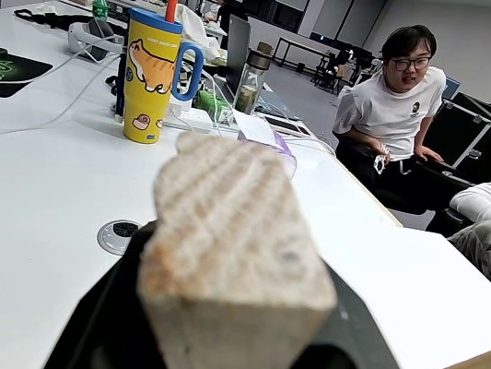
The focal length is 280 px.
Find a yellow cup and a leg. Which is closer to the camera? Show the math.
Yellow cup: at (156, 49), depth ≈ 43.2 cm
Leg: at (482, 242), depth ≈ 66.6 cm
Compare the depths: 43.2 < 66.6
Closer: yellow cup
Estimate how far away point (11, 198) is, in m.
0.319
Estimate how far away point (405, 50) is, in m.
1.190
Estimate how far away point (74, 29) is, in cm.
79.6
